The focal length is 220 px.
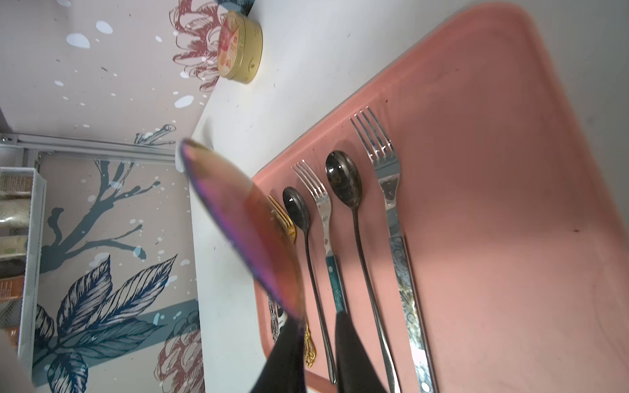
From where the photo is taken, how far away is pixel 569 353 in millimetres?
120

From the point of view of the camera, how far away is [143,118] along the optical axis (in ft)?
2.08

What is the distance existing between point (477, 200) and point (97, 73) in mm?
720

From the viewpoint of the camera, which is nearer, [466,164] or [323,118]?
[466,164]

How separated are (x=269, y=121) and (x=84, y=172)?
0.68 m

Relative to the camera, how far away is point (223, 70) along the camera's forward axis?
0.39 metres

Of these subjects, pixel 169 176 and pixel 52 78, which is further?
pixel 169 176

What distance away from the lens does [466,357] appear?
0.16 m

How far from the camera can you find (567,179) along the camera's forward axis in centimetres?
12.0

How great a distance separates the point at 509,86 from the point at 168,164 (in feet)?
3.04

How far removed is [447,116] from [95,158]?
92.4 cm

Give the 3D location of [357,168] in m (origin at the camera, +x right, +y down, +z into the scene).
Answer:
(0.043, -0.026, 0.224)

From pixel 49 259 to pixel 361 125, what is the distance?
0.82 metres

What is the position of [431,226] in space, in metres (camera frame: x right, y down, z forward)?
(0.090, 0.021, 0.172)

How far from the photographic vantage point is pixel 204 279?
0.63 metres

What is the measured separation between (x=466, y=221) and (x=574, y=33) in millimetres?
109

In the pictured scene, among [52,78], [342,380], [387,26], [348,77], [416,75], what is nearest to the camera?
[342,380]

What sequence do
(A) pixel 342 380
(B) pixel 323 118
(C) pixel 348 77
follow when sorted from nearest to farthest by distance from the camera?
(A) pixel 342 380 → (C) pixel 348 77 → (B) pixel 323 118

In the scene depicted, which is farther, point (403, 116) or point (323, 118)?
point (323, 118)

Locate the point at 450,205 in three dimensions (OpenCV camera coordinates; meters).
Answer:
(0.099, 0.006, 0.162)

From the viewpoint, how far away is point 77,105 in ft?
1.81

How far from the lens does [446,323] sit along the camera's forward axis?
0.17 m

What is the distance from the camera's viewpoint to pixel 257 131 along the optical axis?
389mm
